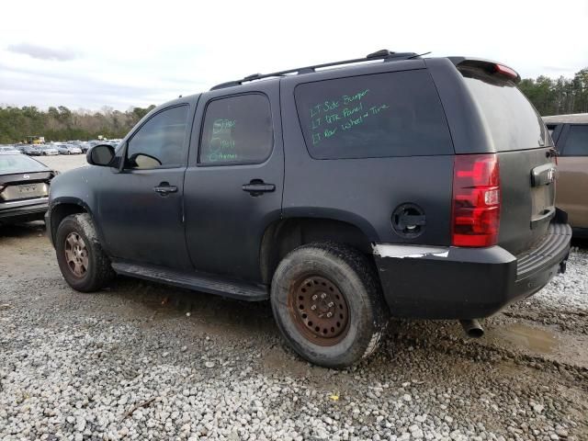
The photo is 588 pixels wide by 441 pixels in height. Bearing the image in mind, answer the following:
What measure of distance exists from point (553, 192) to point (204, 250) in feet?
8.77

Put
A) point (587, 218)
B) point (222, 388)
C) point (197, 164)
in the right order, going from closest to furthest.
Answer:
1. point (222, 388)
2. point (197, 164)
3. point (587, 218)

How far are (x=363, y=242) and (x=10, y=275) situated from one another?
4.73 m

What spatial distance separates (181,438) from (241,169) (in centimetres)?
178

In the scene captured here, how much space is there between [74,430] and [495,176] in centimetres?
266

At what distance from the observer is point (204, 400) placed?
9.05ft

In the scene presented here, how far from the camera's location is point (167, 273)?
13.0ft

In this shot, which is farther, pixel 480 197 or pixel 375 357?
pixel 375 357

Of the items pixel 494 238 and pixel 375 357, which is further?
pixel 375 357

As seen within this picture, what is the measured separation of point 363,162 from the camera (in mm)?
2789

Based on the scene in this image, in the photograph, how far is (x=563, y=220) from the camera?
11.7 ft

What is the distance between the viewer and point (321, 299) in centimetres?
305

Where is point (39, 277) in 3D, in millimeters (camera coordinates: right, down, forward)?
(-3027, 673, 5477)

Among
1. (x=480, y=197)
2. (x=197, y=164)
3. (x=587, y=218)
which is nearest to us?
(x=480, y=197)

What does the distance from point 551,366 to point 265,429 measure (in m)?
1.95

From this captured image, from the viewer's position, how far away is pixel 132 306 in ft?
14.3

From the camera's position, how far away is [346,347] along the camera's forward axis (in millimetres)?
2912

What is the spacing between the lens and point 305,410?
2.63 metres

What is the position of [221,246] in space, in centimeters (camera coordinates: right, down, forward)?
(-54, 20, 346)

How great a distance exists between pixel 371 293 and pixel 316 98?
1.34 meters

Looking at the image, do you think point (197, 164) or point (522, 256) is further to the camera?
point (197, 164)

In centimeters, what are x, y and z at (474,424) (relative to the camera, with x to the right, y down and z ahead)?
(96, 109, 244)

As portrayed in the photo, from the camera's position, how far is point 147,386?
115 inches
